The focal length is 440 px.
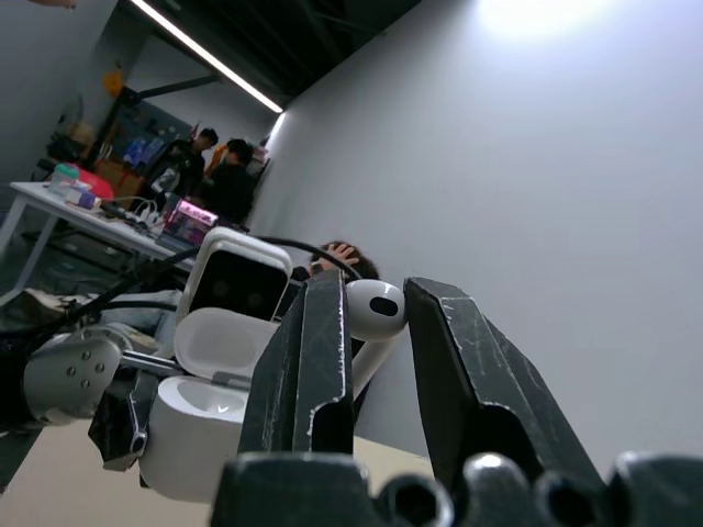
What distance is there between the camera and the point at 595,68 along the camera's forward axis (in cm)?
115.2

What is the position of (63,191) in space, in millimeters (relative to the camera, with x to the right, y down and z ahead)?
(-1021, -253, 1552)

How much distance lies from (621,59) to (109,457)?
4.457ft

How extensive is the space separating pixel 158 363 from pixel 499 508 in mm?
165

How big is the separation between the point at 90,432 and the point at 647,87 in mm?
1225

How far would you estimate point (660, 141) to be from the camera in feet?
2.91

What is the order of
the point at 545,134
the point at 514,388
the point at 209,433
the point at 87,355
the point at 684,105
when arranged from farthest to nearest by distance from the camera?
the point at 545,134 → the point at 684,105 → the point at 87,355 → the point at 209,433 → the point at 514,388

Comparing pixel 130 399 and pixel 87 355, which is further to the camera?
pixel 87 355

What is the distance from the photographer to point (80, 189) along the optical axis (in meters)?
1.56

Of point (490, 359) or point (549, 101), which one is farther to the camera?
point (549, 101)

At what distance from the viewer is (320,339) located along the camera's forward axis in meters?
0.07

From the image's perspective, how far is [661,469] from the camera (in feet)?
0.15

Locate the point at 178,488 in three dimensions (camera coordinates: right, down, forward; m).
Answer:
(-0.052, 0.070, 0.133)

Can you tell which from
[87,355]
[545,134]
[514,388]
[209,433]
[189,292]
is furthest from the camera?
[545,134]

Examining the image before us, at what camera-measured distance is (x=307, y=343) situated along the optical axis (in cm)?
6.8

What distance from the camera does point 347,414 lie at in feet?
0.20

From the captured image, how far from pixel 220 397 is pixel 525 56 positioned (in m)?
1.64

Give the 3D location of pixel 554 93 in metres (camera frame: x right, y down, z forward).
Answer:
(0.601, -0.485, 1.242)

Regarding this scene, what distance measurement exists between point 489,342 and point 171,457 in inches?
4.26

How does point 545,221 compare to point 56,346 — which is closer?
point 56,346

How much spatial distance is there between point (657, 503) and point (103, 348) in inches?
10.97

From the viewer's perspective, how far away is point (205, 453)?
13.0cm

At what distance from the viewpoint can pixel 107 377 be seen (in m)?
0.26
